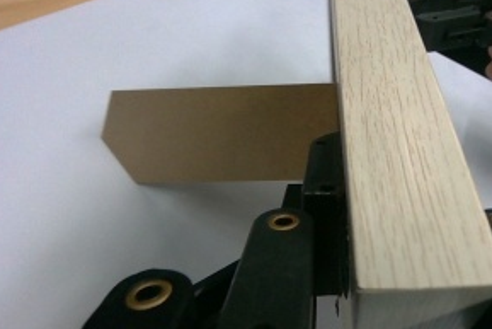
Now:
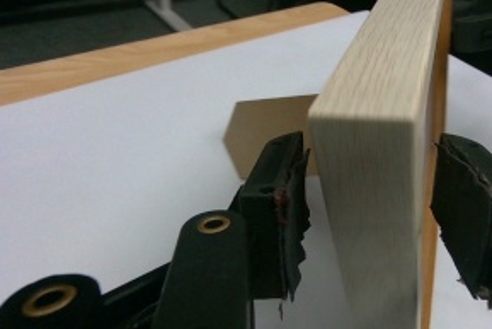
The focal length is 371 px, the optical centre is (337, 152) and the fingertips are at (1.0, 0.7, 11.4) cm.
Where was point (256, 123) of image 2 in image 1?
[145, 118]
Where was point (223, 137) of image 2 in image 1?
[102, 134]
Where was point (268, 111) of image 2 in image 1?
[157, 103]
